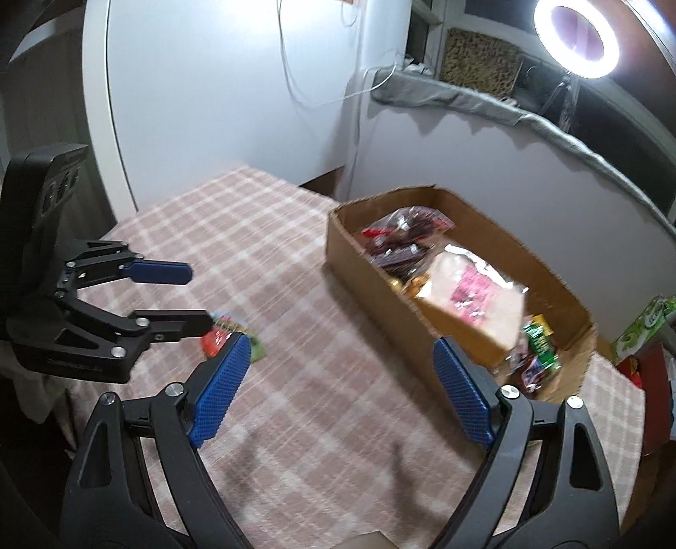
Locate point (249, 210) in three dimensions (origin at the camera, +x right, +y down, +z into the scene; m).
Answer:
(-0.123, -0.077, 0.338)

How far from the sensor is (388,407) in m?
0.17

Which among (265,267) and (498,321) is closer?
(498,321)

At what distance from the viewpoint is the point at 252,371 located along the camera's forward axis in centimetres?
18.4

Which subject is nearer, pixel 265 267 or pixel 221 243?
pixel 265 267

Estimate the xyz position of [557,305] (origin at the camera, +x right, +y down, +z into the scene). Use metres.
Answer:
(0.231, 0.041, 0.203)

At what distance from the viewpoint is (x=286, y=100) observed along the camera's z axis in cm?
47.7

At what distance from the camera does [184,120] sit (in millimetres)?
323

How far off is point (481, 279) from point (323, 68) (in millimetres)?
592

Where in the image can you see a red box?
[642, 371]

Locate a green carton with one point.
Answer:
[646, 325]

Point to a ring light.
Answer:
(574,38)

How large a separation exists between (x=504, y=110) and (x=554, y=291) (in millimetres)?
474

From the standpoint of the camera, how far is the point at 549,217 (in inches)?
19.35

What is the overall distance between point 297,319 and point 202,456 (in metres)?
0.14

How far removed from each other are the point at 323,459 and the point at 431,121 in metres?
0.70

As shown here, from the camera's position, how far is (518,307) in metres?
0.20

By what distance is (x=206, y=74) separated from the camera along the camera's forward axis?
0.30 m

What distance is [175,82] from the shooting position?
268mm

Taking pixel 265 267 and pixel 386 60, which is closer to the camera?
pixel 265 267
